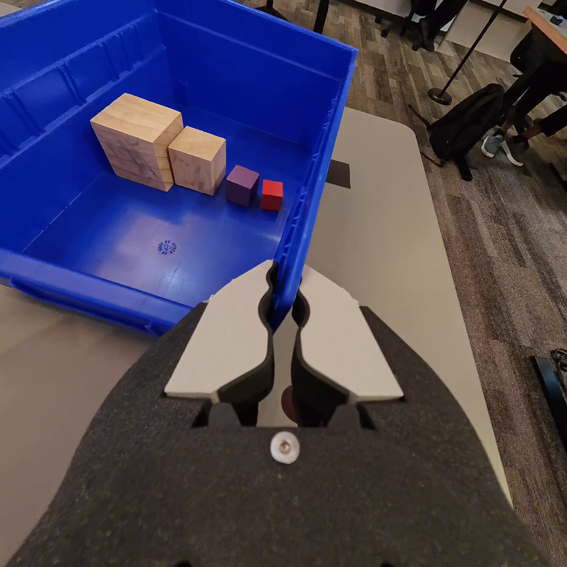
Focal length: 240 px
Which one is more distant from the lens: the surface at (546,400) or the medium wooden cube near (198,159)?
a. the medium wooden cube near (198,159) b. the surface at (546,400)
b
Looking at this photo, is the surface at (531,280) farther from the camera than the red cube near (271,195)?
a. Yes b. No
a
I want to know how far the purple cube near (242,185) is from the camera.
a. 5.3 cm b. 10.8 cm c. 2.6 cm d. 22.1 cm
d
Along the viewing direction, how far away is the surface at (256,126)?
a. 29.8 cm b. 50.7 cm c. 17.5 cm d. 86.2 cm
a
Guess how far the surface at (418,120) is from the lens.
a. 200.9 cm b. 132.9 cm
a
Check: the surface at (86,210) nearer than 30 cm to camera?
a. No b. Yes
b
